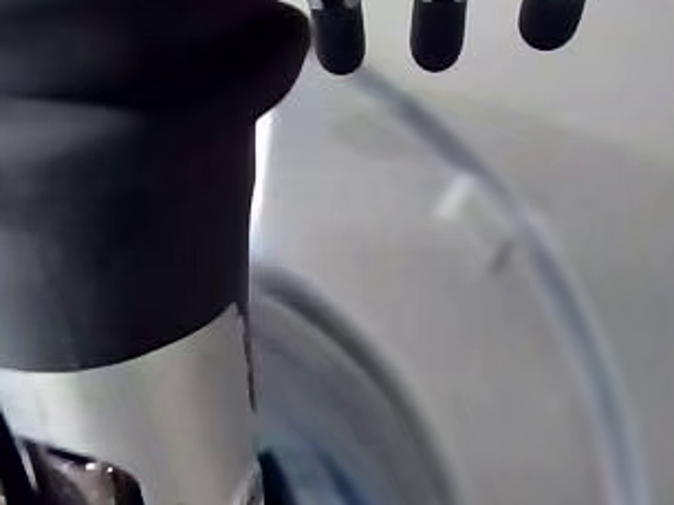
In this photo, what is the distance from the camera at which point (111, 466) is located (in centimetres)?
7.2

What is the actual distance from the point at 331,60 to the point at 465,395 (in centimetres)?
13.2

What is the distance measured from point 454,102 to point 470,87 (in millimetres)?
10

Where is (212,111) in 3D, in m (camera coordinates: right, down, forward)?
(-0.012, -0.013, 0.062)

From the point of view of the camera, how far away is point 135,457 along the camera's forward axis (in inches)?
2.81

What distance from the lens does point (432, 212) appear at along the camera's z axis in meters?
0.228

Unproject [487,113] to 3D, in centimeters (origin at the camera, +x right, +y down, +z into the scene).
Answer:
(5.6, -5.2, 24.4)

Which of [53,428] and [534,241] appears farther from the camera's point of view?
[534,241]

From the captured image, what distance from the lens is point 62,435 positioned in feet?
0.231

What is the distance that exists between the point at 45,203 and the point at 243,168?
0.066ft

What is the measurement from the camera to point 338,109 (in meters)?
0.209

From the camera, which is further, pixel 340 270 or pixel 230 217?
pixel 340 270

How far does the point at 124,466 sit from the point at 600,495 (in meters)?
0.253

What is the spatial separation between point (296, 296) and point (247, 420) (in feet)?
0.402

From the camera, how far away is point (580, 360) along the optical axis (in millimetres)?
267

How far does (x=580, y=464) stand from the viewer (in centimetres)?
26.7

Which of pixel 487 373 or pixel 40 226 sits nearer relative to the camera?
pixel 40 226

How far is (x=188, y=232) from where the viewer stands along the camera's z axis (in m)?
0.066

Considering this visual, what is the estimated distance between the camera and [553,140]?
0.262m

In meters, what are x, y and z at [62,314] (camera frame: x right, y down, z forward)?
(-0.025, 0.006, 0.063)
